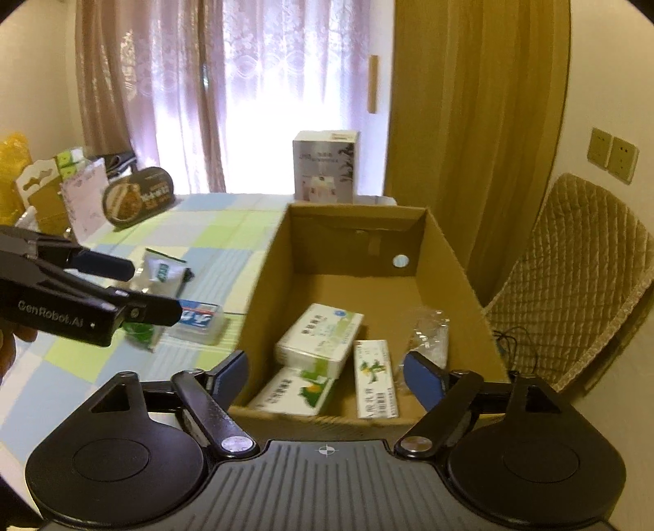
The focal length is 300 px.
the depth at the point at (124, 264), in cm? 21.4 centimeters.
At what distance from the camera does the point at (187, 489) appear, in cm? 4.0 centimeters.
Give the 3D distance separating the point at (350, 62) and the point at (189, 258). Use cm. 125.2 centimeters.
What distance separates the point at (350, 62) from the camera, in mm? 1193 millimeters.
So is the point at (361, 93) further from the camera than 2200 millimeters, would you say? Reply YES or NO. NO.
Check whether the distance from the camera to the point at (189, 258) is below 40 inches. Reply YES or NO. YES.
